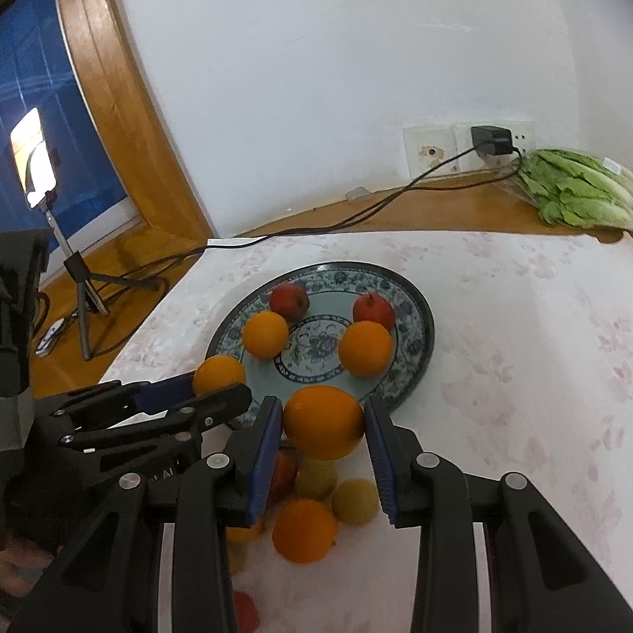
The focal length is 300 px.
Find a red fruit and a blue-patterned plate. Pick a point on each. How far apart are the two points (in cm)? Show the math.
Red fruit: pixel (371, 306), depth: about 20.3 cm
Blue-patterned plate: pixel (309, 361), depth: about 22.0 cm
Gap in the image plane: about 5.8 cm
Depth gap = 22.0 - 20.3 = 1.7 cm
Distance = sqrt(gap in the image plane^2 + depth gap^2) = sqrt(5.8^2 + 1.7^2) = 6.0 cm
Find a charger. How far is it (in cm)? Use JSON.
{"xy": [490, 139], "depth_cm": 32.2}
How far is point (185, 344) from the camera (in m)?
0.280
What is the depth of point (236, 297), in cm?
31.4
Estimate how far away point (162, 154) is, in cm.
33.2
